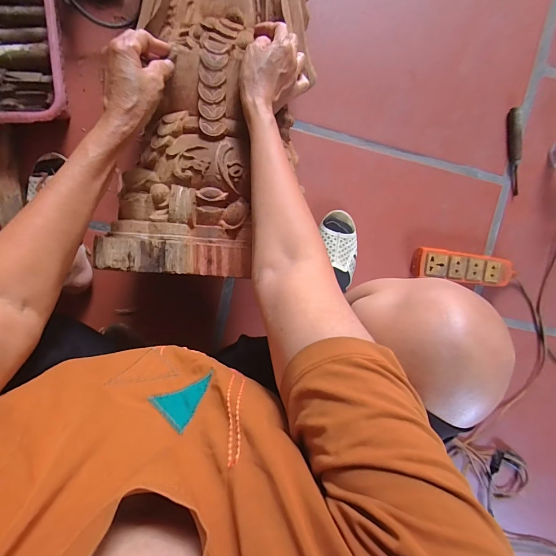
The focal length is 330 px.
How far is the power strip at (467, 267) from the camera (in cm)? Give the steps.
Opposite edges: (411, 261), (513, 275)
True span across the line of sight ~ 21.1 cm
Apparent span = sqrt((513 - 411)**2 + (275 - 261)**2) = 103 px
Depth = focal length * true span / apparent span = 330 * 21.1 / 103 = 67.6 cm
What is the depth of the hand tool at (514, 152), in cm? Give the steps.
Opposite edges: (514, 107), (514, 197)
True span across the line of sight ~ 18.3 cm
Apparent span = 197 - 107 = 90 px
Depth = focal length * true span / apparent span = 330 * 18.3 / 90 = 67.1 cm
